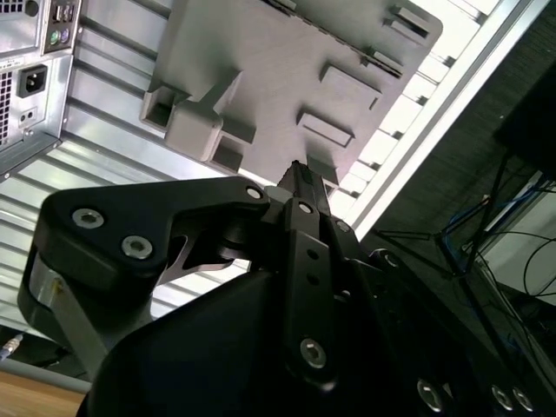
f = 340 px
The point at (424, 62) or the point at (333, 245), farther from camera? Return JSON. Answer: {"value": "point at (424, 62)"}
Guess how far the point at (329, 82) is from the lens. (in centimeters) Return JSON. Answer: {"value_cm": 31.0}
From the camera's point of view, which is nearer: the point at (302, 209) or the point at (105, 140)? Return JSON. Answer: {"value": "point at (302, 209)"}
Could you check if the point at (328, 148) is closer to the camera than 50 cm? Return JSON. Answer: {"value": true}
